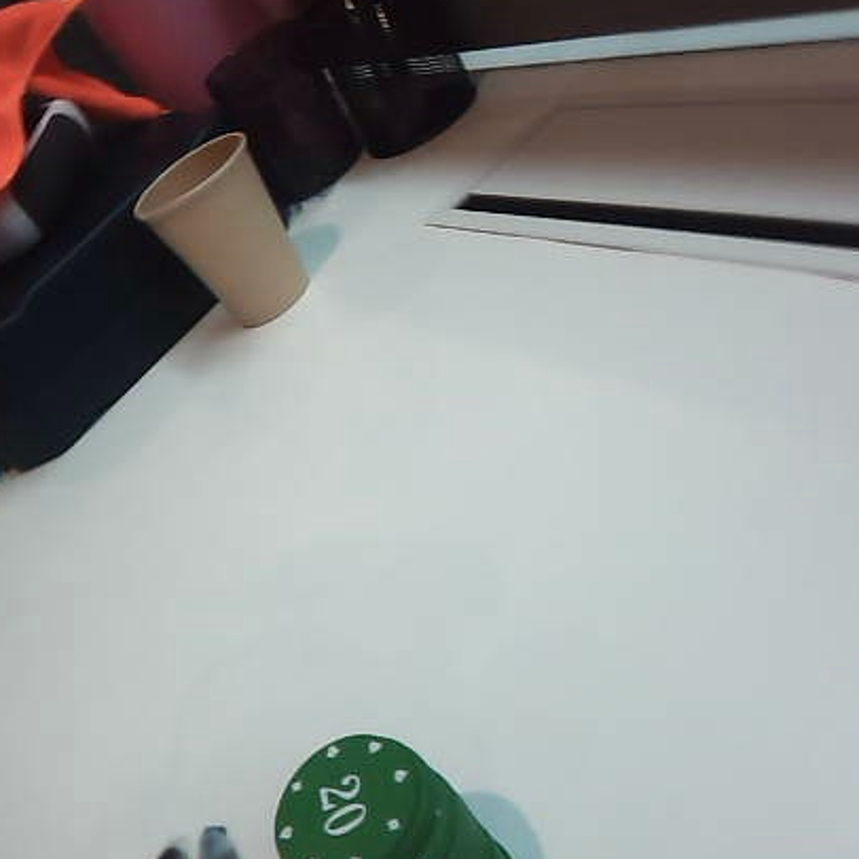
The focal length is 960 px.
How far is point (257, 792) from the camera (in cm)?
32.1
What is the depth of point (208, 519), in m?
0.456
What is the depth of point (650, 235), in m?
0.424
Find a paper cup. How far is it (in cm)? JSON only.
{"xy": [229, 227], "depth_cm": 53.1}
